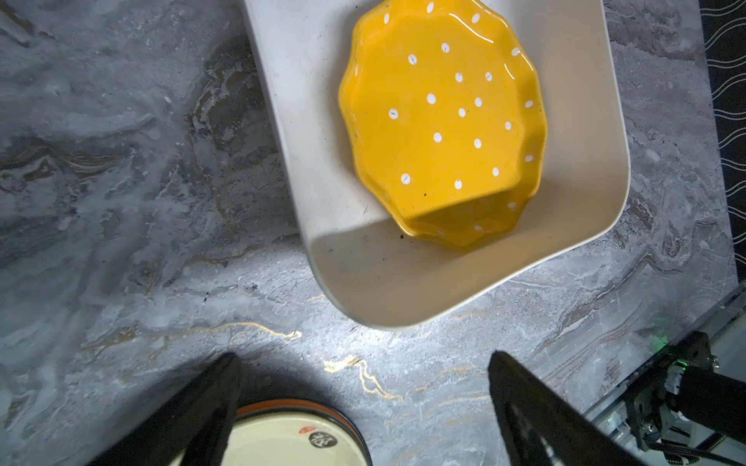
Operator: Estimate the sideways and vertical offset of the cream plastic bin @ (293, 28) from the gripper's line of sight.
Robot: Left by 5.0 cm, up by 11.9 cm
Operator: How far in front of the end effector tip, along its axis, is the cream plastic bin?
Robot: ~16.6 cm
